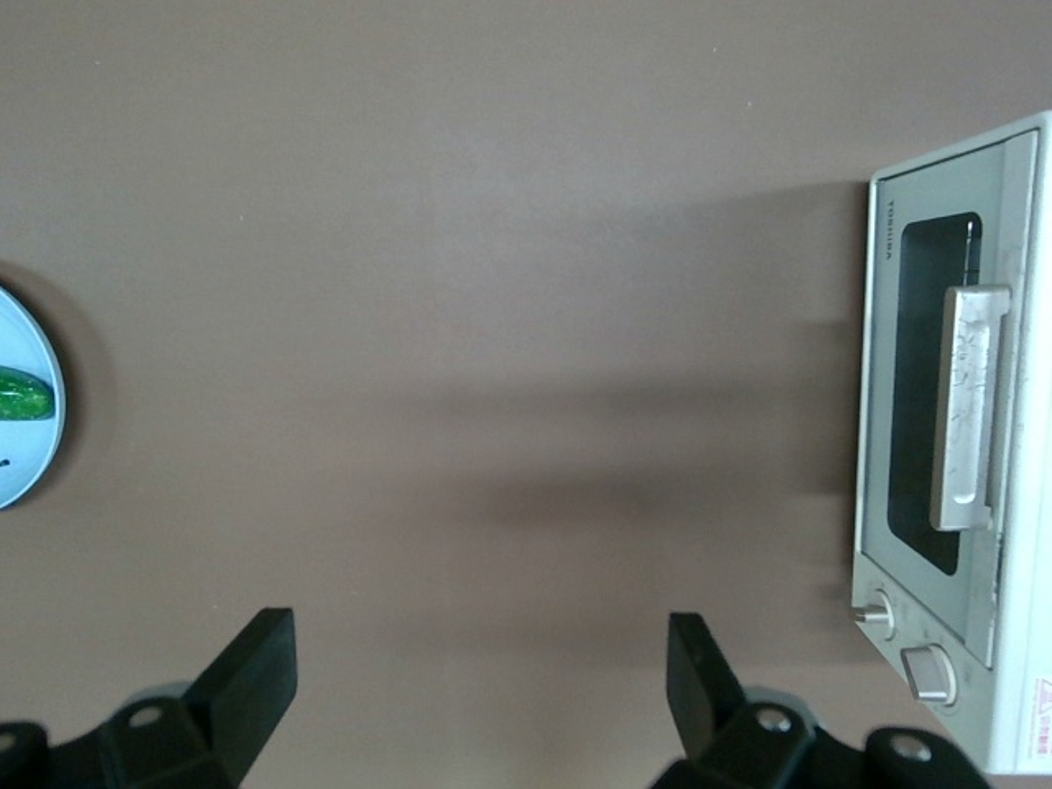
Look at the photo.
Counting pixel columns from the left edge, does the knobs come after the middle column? yes
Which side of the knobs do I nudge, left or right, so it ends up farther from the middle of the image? left
